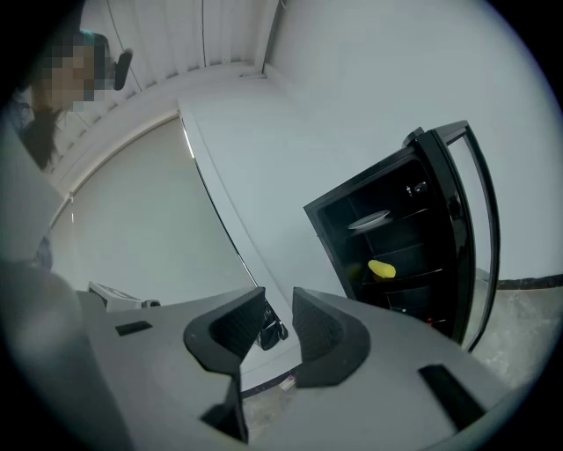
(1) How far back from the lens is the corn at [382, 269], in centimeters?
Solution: Close to 41.1 cm.
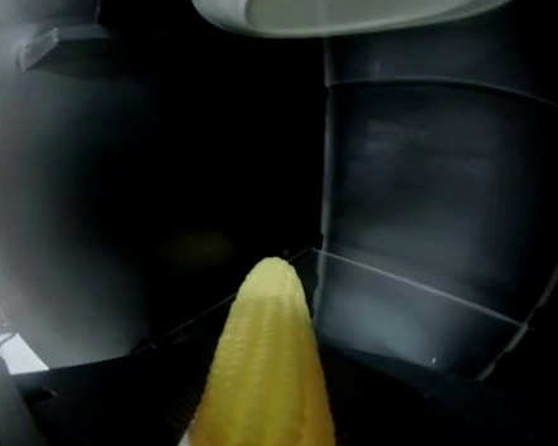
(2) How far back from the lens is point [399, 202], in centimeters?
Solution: Close to 20.2 cm.
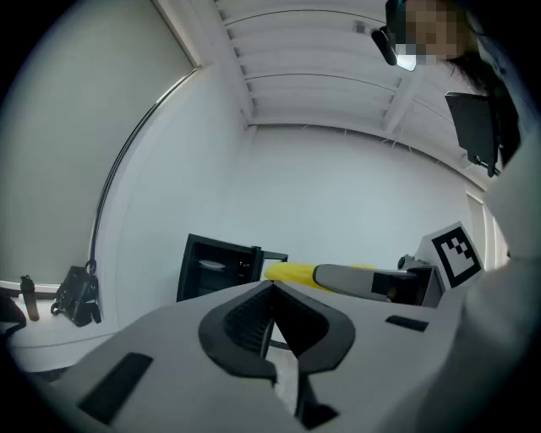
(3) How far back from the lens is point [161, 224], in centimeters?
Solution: Close to 75.8 cm.
